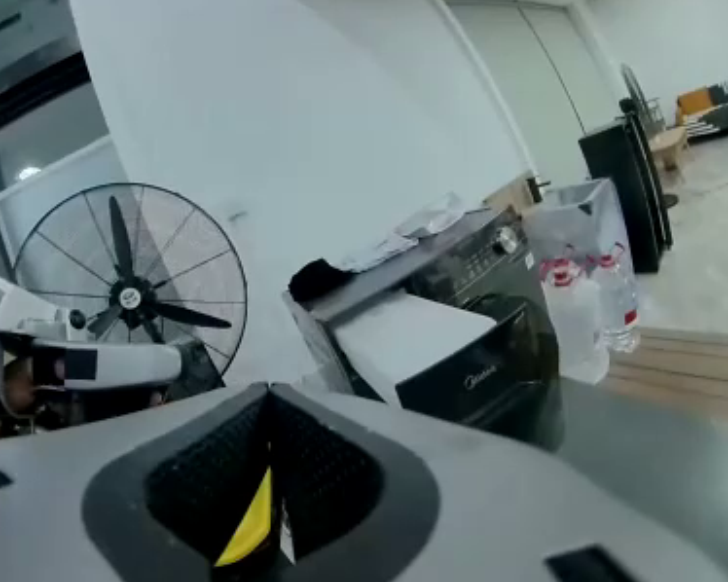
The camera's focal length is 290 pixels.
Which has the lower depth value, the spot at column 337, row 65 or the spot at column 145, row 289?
The spot at column 145, row 289, it seems.
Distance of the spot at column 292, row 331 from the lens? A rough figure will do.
Estimated at 1.3 m.
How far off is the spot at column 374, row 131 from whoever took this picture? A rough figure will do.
About 1.5 m.
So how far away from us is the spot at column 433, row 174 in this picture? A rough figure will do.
Its depth is about 1.6 m.
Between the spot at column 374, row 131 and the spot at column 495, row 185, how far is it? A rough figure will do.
0.9 m
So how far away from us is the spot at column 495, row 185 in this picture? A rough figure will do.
1.9 m.
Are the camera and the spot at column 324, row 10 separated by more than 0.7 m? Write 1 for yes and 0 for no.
1
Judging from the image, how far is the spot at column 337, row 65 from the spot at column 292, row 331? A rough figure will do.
Best guess: 1.4 m.
